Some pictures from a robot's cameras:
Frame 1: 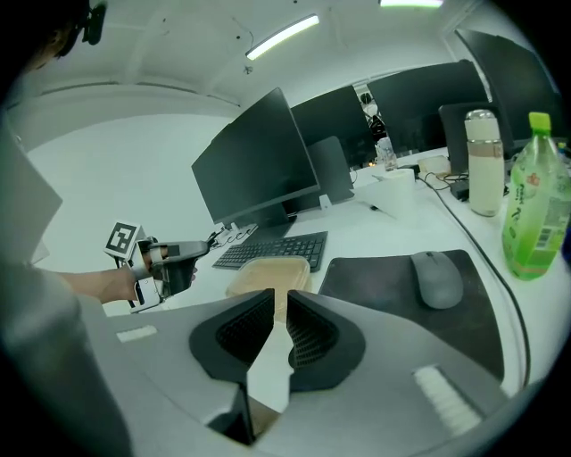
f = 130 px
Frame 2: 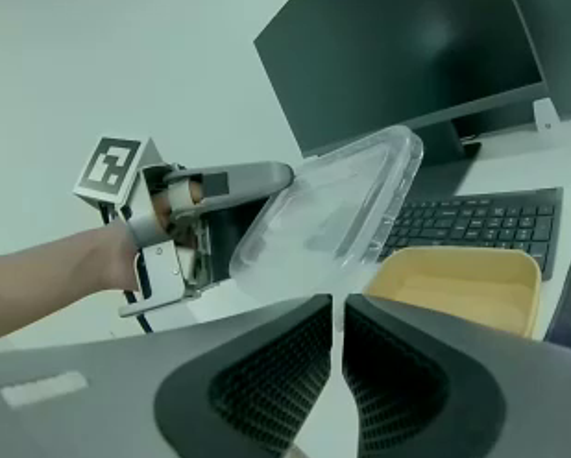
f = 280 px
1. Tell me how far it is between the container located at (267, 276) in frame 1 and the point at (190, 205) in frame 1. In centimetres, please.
approximately 163 cm
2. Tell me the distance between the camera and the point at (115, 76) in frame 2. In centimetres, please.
approximately 132 cm
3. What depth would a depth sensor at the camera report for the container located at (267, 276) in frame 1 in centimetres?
approximately 29 cm
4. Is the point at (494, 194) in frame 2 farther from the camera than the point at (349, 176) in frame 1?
no
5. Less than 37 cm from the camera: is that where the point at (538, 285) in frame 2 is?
yes
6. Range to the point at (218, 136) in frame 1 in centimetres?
approximately 41 cm
